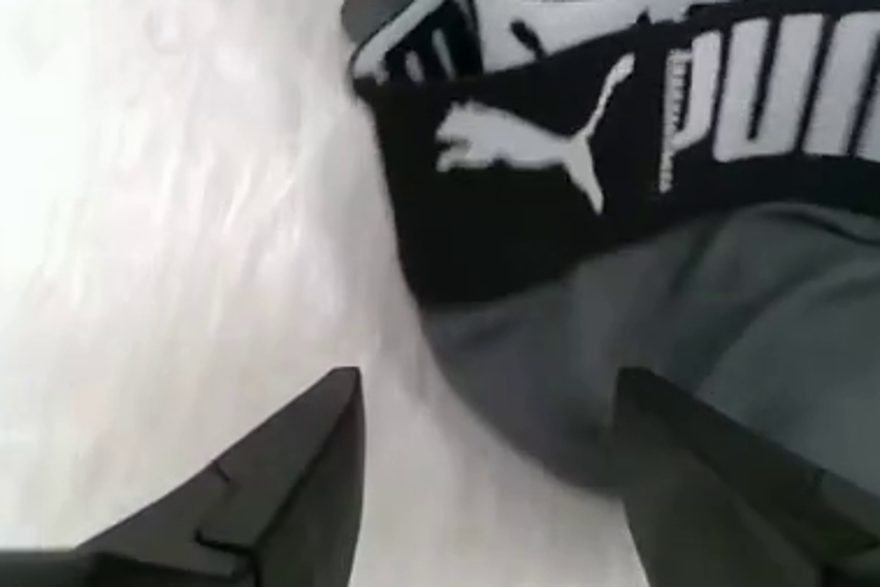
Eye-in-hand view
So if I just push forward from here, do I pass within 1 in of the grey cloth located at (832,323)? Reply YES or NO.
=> NO
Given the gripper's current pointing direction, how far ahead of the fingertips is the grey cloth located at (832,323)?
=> 1.5 in
